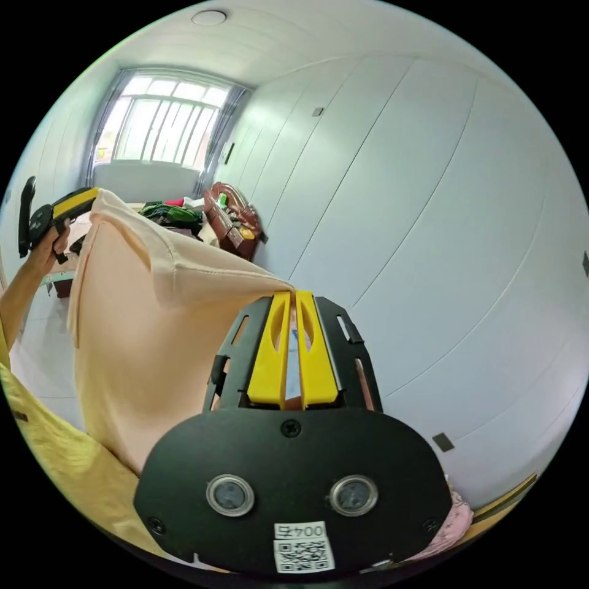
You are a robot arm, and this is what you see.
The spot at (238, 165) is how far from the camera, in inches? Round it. 79in
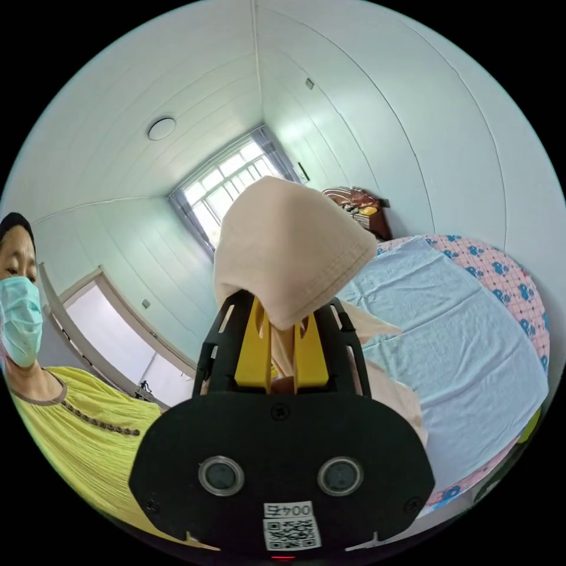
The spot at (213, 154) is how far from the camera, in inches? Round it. 113in
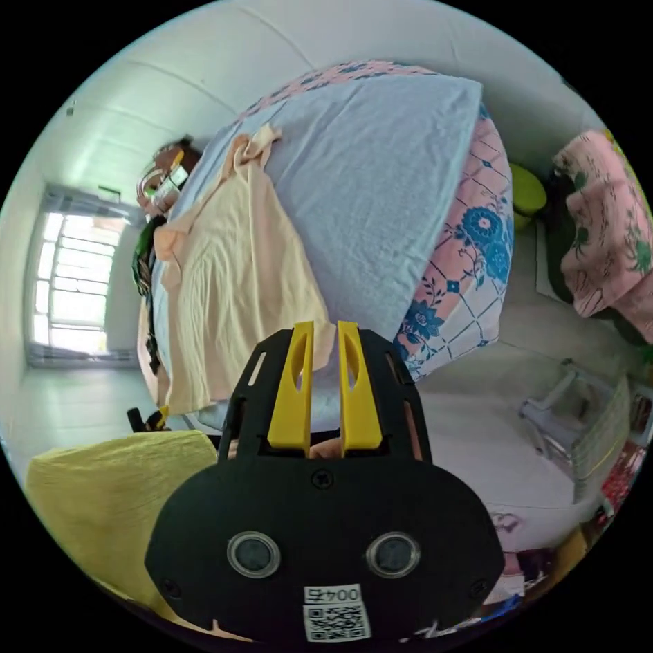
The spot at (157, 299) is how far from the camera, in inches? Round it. 29in
